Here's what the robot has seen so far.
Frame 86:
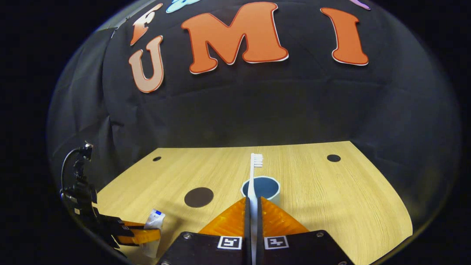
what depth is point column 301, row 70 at approximately 37.9 centimeters
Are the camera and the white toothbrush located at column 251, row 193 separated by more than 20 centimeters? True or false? false
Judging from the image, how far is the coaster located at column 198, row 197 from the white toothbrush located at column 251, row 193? approximately 28.8 centimeters
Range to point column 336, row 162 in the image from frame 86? approximately 37.7 centimeters
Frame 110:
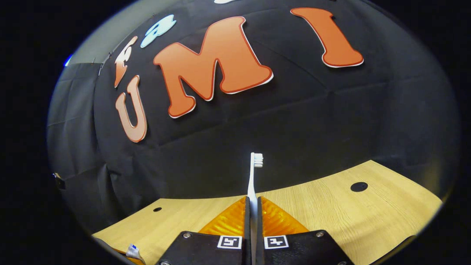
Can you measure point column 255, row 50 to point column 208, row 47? approximately 13.9 centimeters
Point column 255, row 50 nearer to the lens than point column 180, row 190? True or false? true
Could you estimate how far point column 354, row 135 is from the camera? approximately 31.8 centimeters
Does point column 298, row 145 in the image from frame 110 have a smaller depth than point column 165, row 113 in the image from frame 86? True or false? true
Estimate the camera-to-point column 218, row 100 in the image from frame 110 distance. approximately 38.9 centimeters
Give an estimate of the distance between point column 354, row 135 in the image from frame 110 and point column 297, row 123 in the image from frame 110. approximately 19.9 centimeters
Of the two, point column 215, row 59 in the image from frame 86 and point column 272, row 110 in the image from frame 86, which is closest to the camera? point column 215, row 59 in the image from frame 86
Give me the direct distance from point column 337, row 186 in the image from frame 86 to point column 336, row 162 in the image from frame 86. approximately 12.7 centimeters
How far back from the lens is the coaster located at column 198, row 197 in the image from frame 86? approximately 36.2 centimeters
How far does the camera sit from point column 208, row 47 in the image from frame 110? approximately 33.8 centimeters
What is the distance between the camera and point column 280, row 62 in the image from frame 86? approximately 38.2 centimeters
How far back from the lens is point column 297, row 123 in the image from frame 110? approximately 35.7 centimeters
